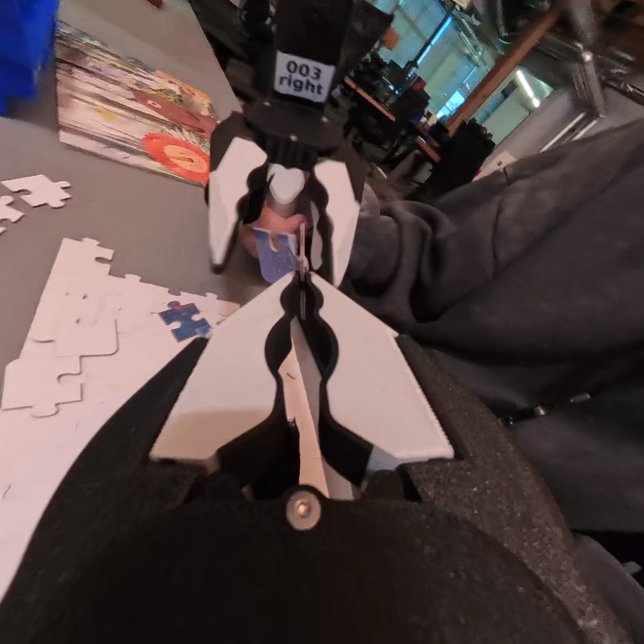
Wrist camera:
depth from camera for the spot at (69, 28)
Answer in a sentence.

The spot at (69, 28) lies at roughly 15.4 inches from the camera.

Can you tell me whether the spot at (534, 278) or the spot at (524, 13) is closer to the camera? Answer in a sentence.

The spot at (534, 278) and the spot at (524, 13) differ in depth, and the closer of them is the spot at (534, 278).

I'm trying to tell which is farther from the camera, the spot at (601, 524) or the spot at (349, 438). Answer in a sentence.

Between the spot at (601, 524) and the spot at (349, 438), the object deeper in the scene is the spot at (601, 524).

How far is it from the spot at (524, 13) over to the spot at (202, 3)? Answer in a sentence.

The Euclidean distance from the spot at (524, 13) to the spot at (202, 3) measures 169.2 inches.

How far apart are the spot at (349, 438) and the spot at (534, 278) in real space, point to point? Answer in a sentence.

The direct distance between the spot at (349, 438) and the spot at (534, 278) works out to 12.9 inches.

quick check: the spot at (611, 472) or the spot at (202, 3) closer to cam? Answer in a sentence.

Weighing the spot at (611, 472) against the spot at (202, 3) for camera distance, the nearer is the spot at (611, 472).

